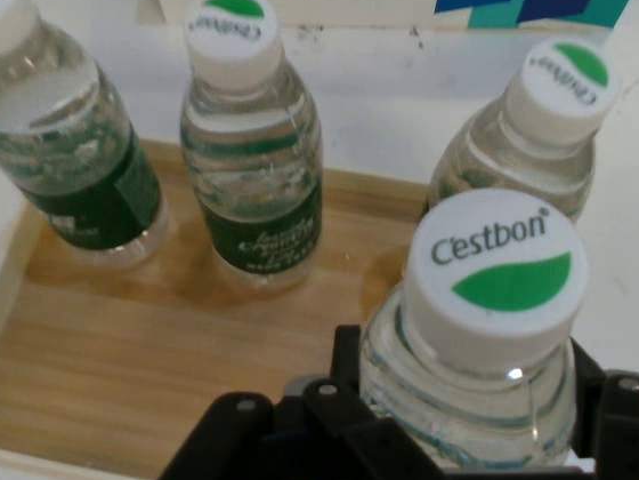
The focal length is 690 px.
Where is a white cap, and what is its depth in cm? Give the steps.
Pixel: (561, 95)
Edge pixels: (523, 67), (602, 120)
Apparent span = √((602 - 523)² + (120 - 67)²) = 95 px
Physical span ≈ 3.0 cm
Distance from the camera = focal length · physical span / apparent span = 690 · 3.0 / 95 = 21.8 cm
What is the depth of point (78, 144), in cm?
28.4
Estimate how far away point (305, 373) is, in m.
0.37
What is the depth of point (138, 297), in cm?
39.3
